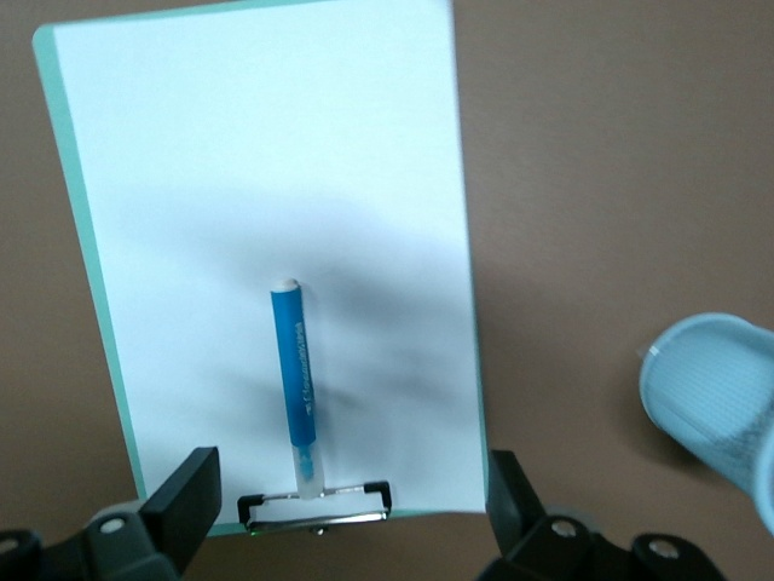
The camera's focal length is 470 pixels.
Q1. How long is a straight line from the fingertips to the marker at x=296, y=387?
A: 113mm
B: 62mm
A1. A

